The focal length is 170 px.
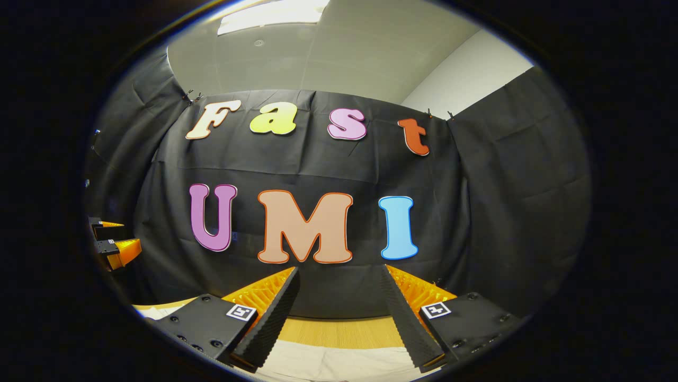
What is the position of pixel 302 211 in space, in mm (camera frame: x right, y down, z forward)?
(-138, 70, 612)

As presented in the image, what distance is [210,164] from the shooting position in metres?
0.56

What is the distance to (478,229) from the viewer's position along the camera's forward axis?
2.242ft

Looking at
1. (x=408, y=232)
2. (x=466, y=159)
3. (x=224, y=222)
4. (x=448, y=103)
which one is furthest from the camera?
(x=448, y=103)

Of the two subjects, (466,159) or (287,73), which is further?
(287,73)

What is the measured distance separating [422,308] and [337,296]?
62.9cm

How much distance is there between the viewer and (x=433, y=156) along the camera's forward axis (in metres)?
0.83

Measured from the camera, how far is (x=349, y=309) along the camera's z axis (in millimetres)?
556

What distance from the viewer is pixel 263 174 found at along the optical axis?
2.023 ft

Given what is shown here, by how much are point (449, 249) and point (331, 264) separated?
1.893 feet

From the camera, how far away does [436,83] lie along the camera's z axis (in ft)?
3.92

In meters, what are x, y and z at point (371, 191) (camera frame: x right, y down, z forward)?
(0.129, -0.015, 0.686)

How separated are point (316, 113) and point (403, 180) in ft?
1.86

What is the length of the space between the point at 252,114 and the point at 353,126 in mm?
511

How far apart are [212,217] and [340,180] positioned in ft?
1.81

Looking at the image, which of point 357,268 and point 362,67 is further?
point 362,67

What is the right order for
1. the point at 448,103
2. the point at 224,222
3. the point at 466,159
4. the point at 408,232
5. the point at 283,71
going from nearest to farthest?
the point at 224,222
the point at 408,232
the point at 466,159
the point at 448,103
the point at 283,71

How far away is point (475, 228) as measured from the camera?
0.70 metres

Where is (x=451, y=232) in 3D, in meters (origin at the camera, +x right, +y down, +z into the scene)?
(0.560, 0.209, 0.696)

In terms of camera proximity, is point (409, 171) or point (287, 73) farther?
point (287, 73)

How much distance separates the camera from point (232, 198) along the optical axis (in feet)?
1.85

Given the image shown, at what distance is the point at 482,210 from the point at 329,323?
3.290 ft

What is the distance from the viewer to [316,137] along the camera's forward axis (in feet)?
2.33
